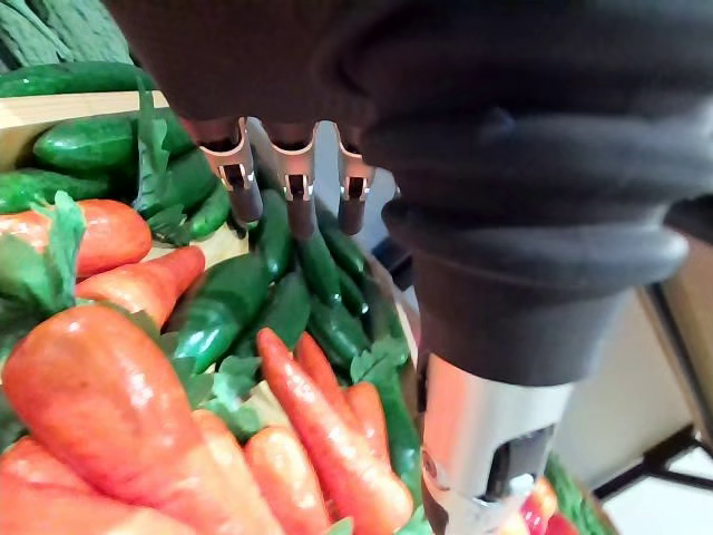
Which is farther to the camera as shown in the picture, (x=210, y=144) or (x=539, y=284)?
(x=210, y=144)

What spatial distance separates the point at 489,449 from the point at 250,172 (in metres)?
0.140

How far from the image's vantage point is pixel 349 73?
0.056 meters

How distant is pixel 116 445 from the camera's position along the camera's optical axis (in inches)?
3.22

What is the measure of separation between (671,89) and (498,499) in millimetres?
97

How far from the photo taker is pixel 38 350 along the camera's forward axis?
8.3cm

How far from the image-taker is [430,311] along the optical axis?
0.069 metres

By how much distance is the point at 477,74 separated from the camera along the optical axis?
4.4 cm

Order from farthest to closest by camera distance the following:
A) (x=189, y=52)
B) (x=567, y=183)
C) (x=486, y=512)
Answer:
(x=486, y=512)
(x=189, y=52)
(x=567, y=183)

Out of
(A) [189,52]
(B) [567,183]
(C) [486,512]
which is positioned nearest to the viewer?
(B) [567,183]

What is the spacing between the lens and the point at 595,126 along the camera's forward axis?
43 millimetres

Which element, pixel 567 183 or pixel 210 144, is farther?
pixel 210 144

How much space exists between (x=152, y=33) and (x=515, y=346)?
8.8 centimetres

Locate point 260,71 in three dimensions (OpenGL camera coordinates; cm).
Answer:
(-2.1, 4.1, -6.7)

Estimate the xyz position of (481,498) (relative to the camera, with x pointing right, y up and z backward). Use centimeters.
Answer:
(3.1, -6.0, -9.1)

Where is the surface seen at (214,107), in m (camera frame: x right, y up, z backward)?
(-0.038, 0.042, -0.084)

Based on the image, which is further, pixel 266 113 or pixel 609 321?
pixel 266 113

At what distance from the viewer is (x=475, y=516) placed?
95mm

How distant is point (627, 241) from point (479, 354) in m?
0.030

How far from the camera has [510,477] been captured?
0.082m

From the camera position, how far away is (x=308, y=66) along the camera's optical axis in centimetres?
6.1
